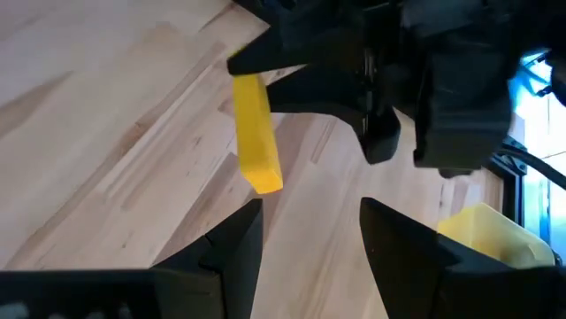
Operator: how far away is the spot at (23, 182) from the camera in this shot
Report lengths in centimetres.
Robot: ~26.2 cm
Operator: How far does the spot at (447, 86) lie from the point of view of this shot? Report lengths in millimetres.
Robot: ~155 mm
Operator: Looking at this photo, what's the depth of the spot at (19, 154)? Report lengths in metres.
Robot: ~0.269 m
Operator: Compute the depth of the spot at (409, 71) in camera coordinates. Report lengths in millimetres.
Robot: ~160 mm
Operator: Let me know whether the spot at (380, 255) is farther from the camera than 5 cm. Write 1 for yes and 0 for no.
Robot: 1
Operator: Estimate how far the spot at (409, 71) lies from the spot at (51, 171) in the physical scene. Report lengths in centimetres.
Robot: ~32.2 cm
